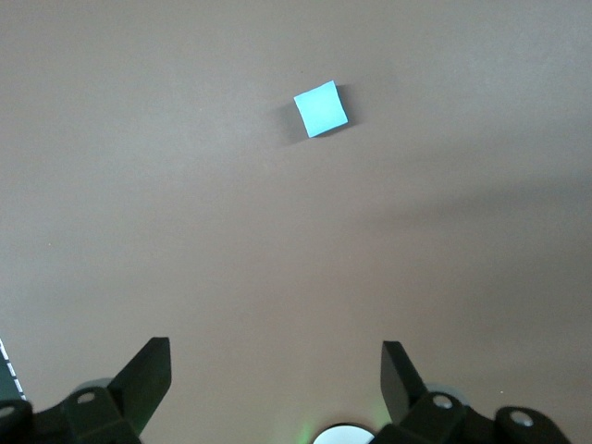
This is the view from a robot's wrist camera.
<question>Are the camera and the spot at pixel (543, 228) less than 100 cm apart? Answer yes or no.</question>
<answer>Yes.</answer>
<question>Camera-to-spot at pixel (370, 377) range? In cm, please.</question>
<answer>66.8 cm.</answer>
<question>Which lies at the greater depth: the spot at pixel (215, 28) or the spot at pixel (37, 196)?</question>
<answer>The spot at pixel (37, 196).</answer>
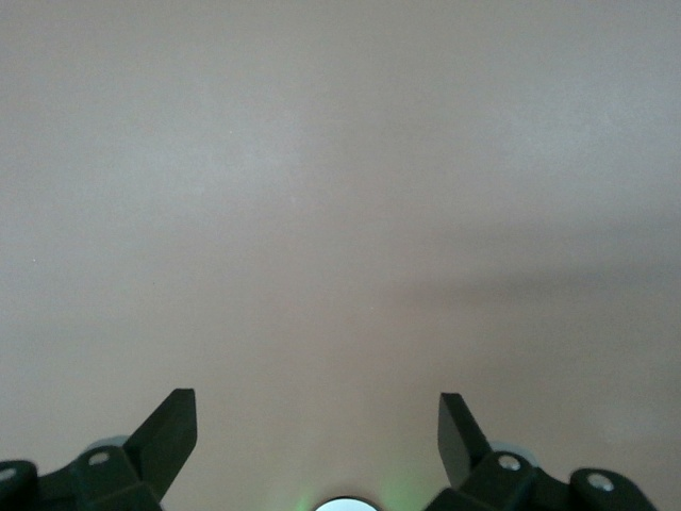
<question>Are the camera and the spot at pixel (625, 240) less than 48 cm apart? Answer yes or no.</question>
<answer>No.</answer>
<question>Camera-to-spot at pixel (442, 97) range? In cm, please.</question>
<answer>60.6 cm.</answer>
